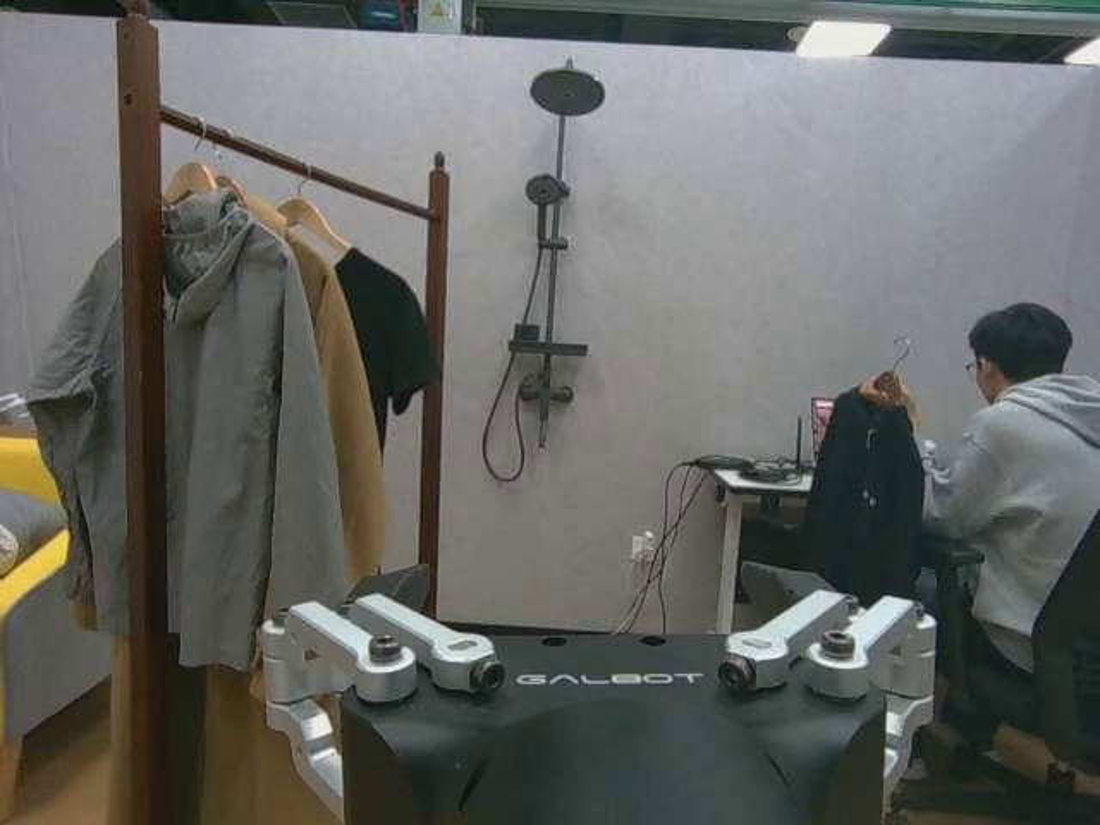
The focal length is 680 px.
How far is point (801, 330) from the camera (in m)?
2.48
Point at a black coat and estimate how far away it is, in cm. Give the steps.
Pixel: (865, 507)
Edges: (859, 595), (871, 403)
Apparent size = √((871 − 859)² + (595 − 403)²) = 192 px
Actual size ≈ 48.7 cm
Depth = focal length × actual size ÷ apparent size = 680 × 48.7 ÷ 192 = 172.5 cm
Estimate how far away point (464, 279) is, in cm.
248.3
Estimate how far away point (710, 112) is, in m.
2.40
